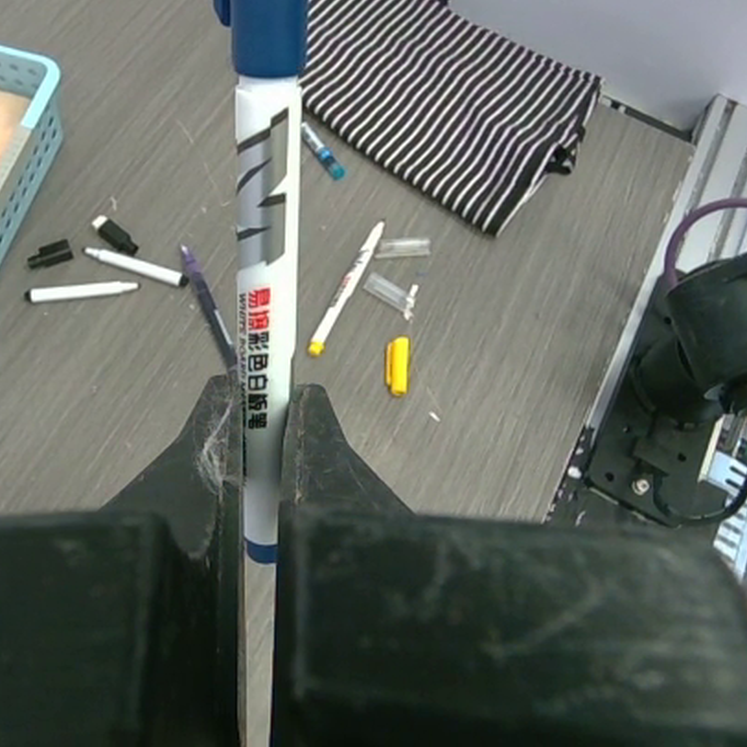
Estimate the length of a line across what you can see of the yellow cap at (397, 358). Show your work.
True span ≈ 4.0 cm
Edges: (397, 339), (397, 394)
Span in pixels = 394 − 339 = 55 px
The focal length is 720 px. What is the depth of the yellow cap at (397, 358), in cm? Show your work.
Depth = focal length × true span ÷ span in pixels = 720 × 4.0 ÷ 55 = 52.4 cm
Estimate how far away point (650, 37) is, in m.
0.646
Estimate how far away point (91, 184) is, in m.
0.586
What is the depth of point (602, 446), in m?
0.502
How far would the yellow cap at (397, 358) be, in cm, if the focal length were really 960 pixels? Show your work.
Depth = focal length × true span ÷ span in pixels = 960 × 4.0 ÷ 55 = 69.8 cm
